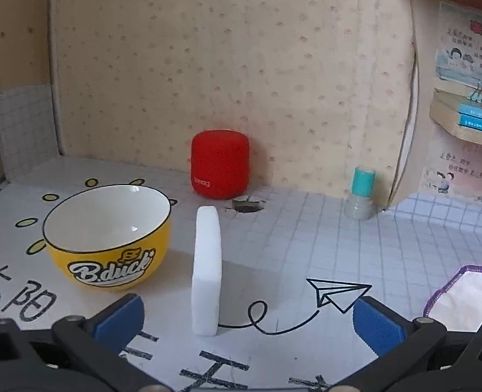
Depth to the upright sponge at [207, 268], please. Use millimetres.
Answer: Depth: 216mm.
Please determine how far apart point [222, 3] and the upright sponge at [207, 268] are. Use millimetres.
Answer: Straight line: 348mm.
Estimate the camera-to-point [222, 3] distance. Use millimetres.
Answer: Around 378mm.
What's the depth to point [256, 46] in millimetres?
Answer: 396mm, roughly.
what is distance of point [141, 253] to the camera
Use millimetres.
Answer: Close to 233mm.
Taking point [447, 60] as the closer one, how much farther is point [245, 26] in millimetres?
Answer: I'd say 83mm.
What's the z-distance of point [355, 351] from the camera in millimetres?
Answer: Roughly 214mm from the viewpoint.
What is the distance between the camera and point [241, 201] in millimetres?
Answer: The depth is 430mm.
